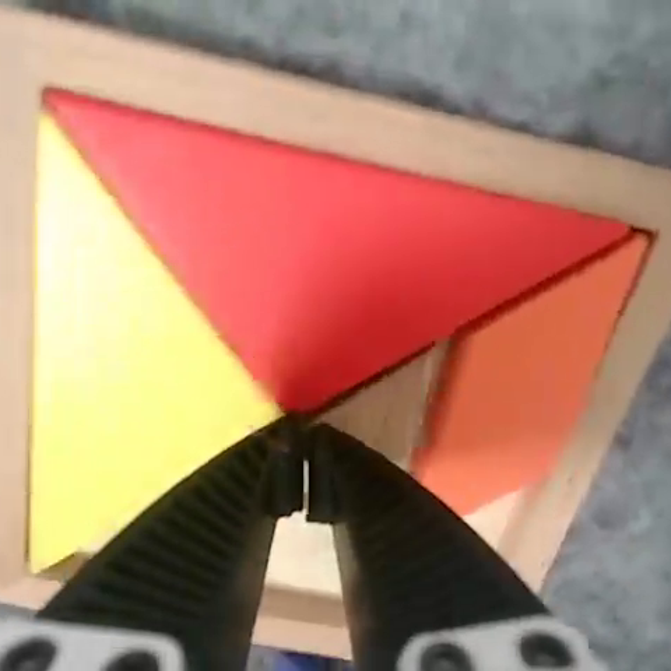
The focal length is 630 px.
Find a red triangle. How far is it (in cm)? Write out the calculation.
Position in the image: (329, 264)
Edges: (280, 403), (338, 158)
Apparent size = sqrt((338 - 280)**2 + (403 - 158)**2) = 252 px
Real size ~ 5.1 cm
Depth = focal length * real size / apparent size = 630 * 5.1 / 252 = 12.8 cm
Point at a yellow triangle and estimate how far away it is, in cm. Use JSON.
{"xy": [141, 394], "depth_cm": 13.5}
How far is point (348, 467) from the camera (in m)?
0.112
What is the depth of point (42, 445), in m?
0.140
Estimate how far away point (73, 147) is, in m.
0.114
